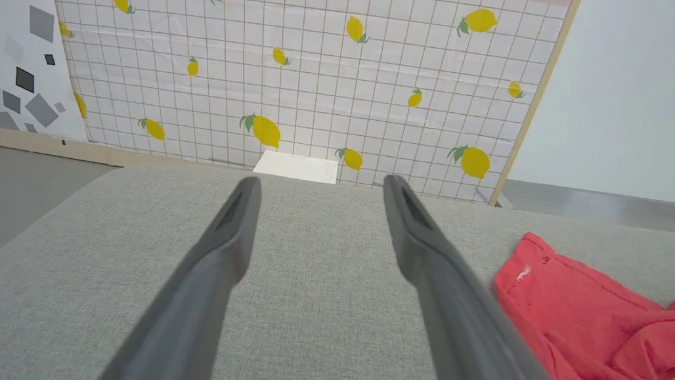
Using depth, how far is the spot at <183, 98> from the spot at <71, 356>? 78.9 centimetres
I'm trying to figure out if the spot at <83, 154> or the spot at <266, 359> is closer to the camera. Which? the spot at <266, 359>
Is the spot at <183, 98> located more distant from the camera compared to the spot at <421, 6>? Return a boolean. true
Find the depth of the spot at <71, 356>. 19.0 centimetres
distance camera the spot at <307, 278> 26.6 centimetres
